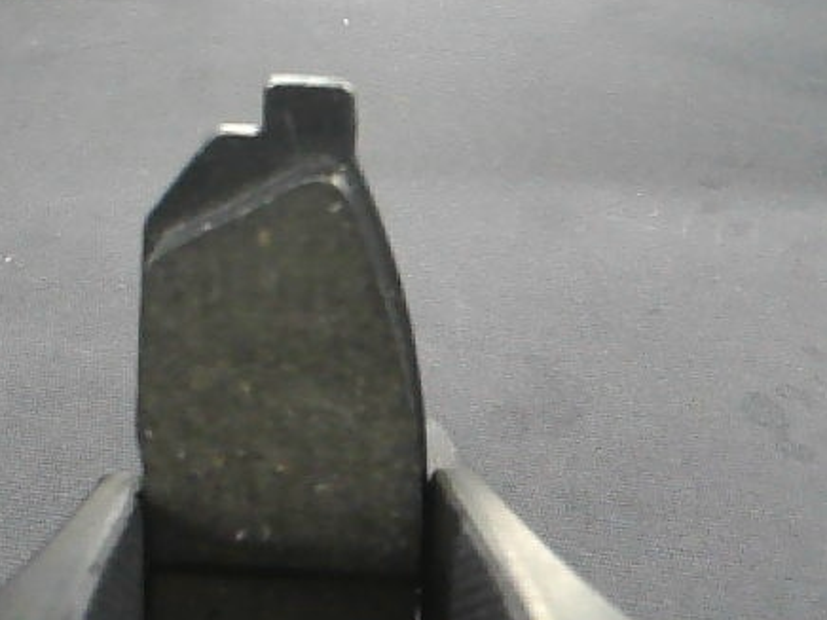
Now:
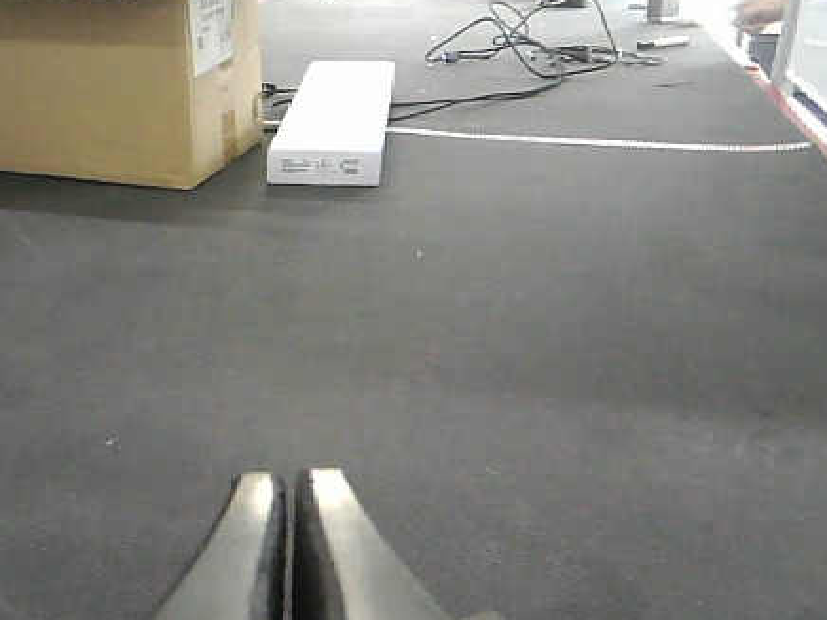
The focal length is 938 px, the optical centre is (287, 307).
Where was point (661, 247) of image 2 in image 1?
[606, 1]
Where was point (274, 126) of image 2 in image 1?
out of view
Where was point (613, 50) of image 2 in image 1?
out of view
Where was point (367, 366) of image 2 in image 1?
hidden
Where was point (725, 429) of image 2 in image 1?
[672, 204]
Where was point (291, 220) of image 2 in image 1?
out of view
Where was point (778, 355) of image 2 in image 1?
[728, 118]
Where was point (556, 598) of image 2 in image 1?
[496, 400]
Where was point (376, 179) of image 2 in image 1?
out of view
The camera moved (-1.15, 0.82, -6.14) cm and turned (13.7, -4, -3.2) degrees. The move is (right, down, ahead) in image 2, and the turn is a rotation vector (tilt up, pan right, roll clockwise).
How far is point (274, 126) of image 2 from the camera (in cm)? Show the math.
Same point in image 1: out of view, so can't triangulate
Depth by eye ≈ 139.1 cm
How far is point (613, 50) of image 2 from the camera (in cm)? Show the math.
Same point in image 1: out of view, so can't triangulate
Depth by eye ≈ 196.0 cm
